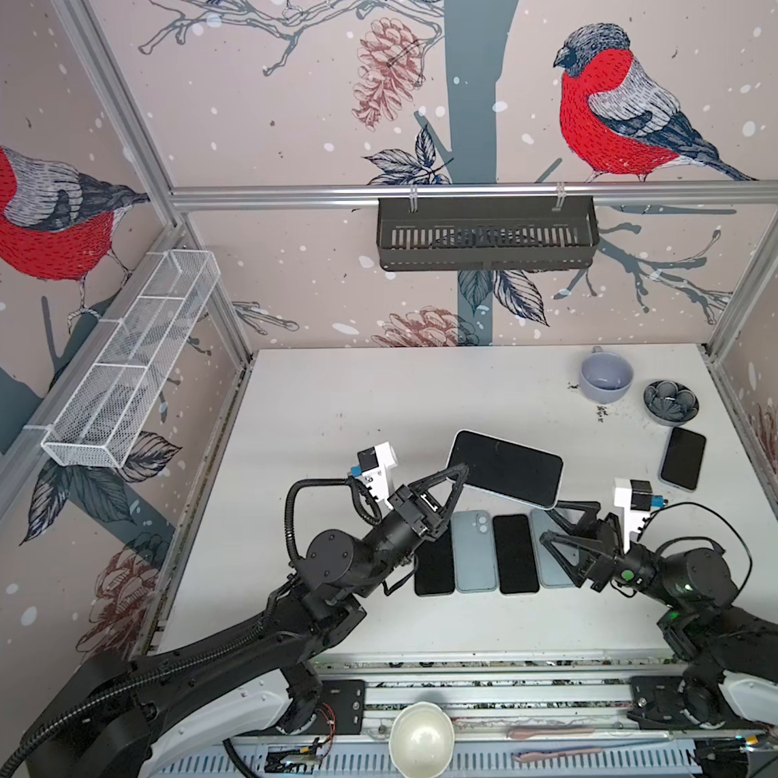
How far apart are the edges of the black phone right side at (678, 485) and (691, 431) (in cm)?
14.0
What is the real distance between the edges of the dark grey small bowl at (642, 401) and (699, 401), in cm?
11.7
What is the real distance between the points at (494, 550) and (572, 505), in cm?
25.1
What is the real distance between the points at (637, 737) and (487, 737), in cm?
21.8
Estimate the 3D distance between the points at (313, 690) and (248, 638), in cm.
20.9
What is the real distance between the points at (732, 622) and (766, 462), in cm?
61.5
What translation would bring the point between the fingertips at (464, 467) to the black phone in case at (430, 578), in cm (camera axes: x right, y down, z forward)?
-5.6, 22.8, 21.3
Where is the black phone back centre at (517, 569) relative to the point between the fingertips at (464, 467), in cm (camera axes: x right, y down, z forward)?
9.8, 21.6, 22.6
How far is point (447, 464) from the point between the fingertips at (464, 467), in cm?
2.4
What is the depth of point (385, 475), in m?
0.65
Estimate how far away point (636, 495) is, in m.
0.62
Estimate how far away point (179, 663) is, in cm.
47.0
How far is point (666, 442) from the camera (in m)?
1.06
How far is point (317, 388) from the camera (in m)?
1.18
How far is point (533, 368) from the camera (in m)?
1.22
